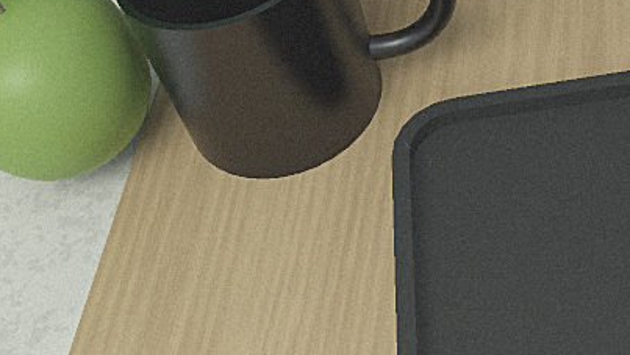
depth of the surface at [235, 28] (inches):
13.7
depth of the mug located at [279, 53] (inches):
14.2
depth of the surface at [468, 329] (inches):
13.5
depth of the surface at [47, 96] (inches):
15.1
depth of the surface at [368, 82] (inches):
15.9
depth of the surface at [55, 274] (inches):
16.1
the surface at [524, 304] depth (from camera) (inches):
13.5
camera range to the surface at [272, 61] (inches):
14.2
